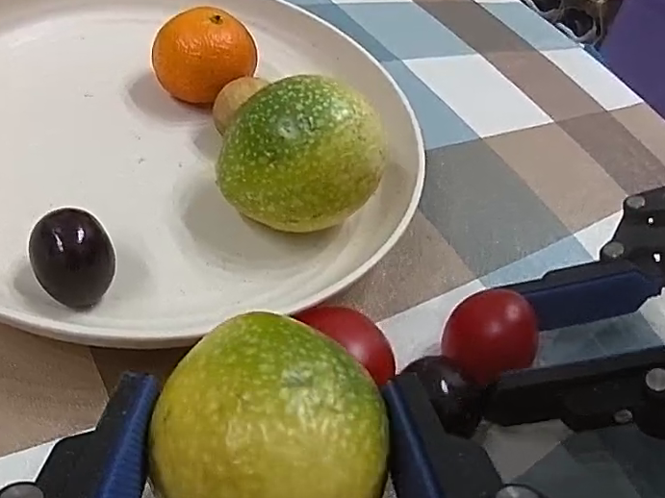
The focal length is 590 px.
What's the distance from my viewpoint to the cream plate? 213mm
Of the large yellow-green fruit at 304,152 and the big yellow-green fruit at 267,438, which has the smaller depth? The big yellow-green fruit
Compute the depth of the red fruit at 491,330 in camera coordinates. 154mm
